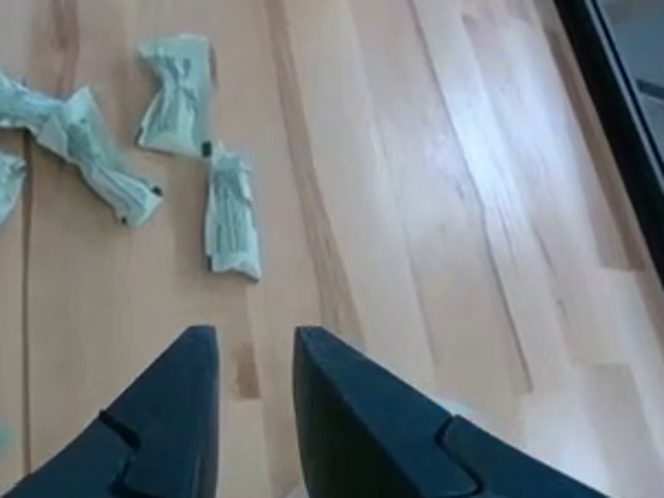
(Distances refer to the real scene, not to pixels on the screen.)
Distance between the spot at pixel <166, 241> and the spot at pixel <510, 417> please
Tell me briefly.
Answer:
About 17.2 centimeters apart.
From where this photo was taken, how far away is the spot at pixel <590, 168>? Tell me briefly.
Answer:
Close to 45.7 centimeters.
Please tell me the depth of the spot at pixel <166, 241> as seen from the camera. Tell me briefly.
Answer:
27.0 centimeters from the camera.
